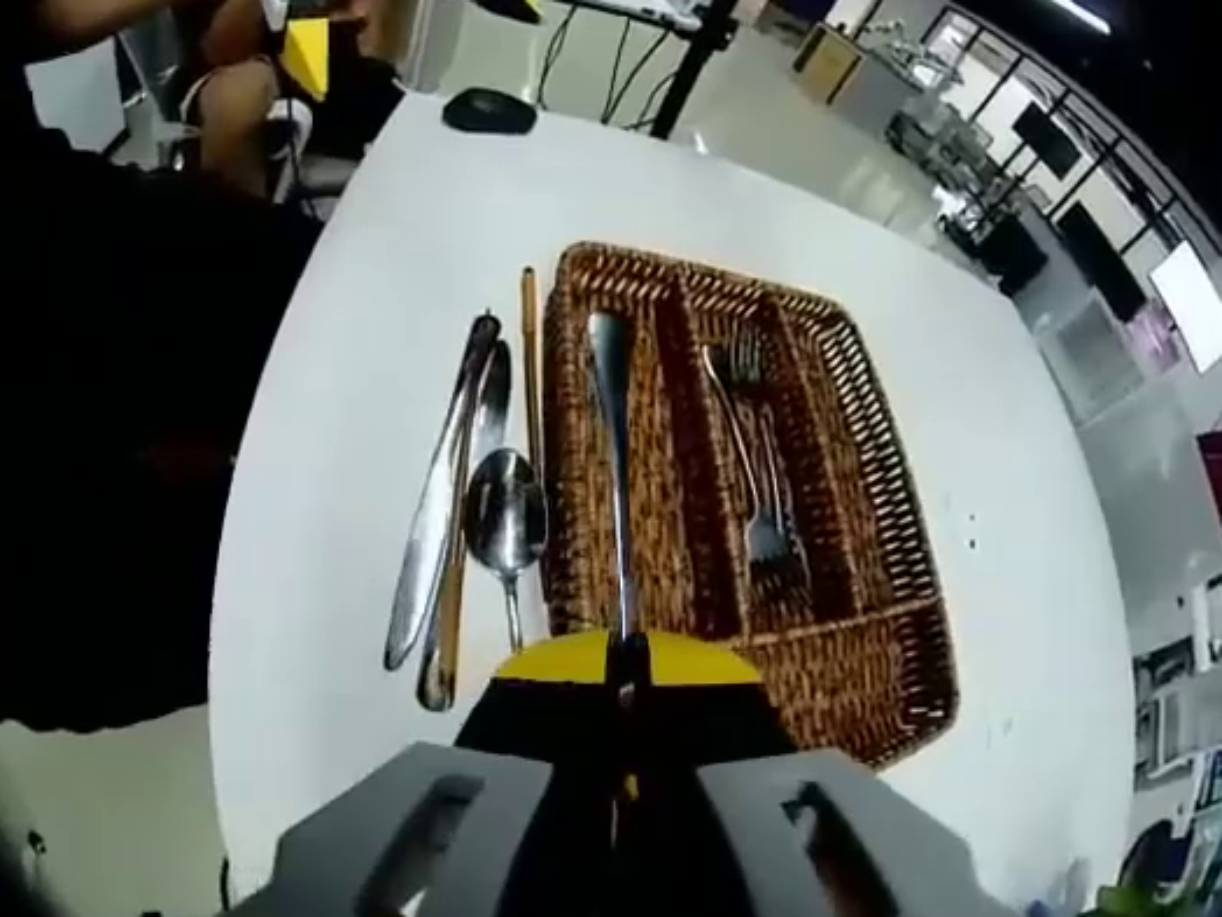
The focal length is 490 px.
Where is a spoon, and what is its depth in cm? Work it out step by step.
Pixel: (507, 502)
Edge pixels: (469, 550), (542, 550)
Size in pixels = 542 − 469 = 73 px
Actual size ≈ 3.8 cm
Distance from the camera = focal length × actual size / size in pixels = 490 × 3.8 / 73 = 25.5 cm
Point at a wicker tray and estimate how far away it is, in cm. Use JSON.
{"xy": [850, 638], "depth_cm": 28.1}
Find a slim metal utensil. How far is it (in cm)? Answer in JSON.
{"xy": [616, 390], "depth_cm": 13.8}
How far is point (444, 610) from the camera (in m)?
0.22
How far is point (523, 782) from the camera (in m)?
0.05
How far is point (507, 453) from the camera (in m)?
0.25
